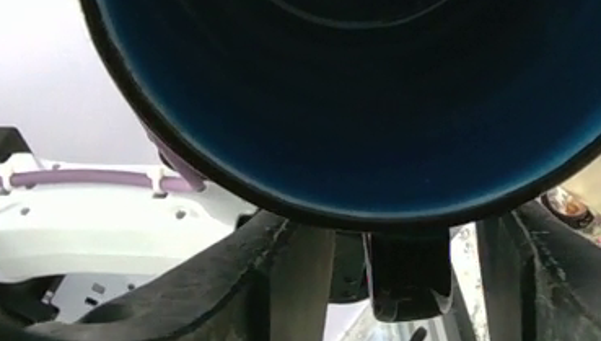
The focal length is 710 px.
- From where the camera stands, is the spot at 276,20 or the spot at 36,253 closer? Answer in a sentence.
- That would be the spot at 276,20.
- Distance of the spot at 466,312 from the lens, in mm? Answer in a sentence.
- It's roughly 692 mm from the lens.
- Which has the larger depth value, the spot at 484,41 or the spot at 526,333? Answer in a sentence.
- The spot at 484,41 is further.
